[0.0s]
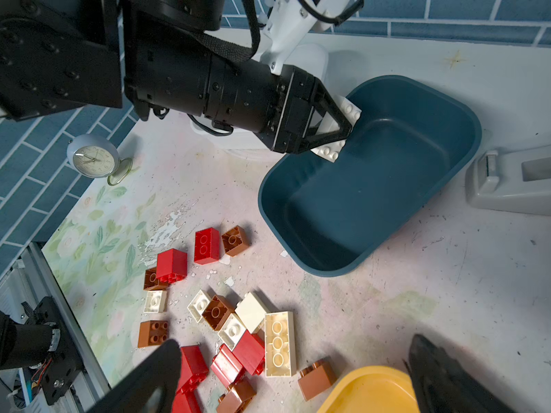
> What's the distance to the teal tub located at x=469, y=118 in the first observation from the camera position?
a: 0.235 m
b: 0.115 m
a
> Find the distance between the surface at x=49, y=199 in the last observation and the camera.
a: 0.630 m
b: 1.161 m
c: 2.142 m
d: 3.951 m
a
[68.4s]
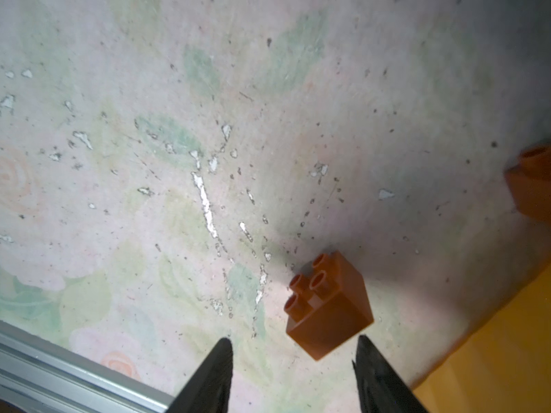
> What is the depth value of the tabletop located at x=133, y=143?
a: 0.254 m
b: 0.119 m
b
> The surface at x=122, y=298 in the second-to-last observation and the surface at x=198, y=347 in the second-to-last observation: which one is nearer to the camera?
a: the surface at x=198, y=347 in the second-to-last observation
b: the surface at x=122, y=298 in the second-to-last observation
a
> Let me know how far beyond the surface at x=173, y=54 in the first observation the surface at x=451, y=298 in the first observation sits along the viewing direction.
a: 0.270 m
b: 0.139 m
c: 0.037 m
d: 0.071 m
d
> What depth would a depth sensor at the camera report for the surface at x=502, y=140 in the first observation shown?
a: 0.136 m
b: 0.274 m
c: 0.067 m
b
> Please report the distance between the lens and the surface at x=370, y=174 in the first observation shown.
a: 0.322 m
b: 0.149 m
a
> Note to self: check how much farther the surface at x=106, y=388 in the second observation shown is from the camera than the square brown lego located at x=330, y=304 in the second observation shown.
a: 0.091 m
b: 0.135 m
a
